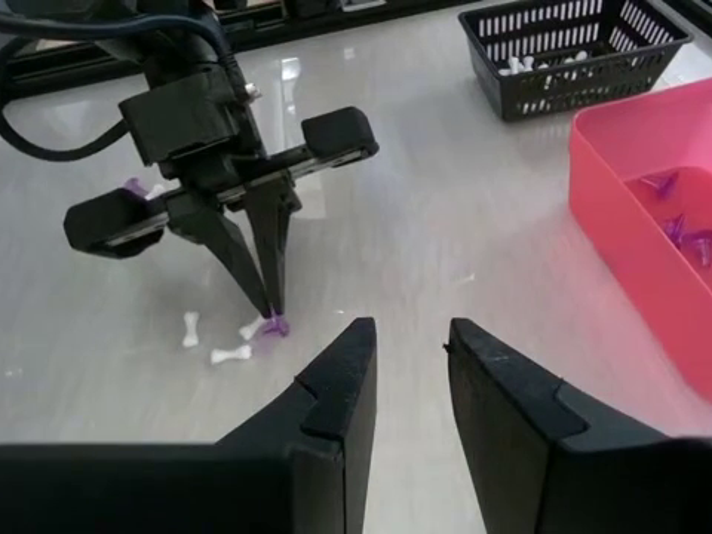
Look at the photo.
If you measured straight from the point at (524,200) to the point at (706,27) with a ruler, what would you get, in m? about 0.291m
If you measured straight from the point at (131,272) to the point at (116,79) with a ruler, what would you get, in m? about 0.310m
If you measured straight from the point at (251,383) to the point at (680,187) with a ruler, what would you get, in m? about 0.316m
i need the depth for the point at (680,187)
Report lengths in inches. about 12.8in
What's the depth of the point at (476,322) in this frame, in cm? about 28.8cm
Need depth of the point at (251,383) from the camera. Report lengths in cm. about 28.7cm
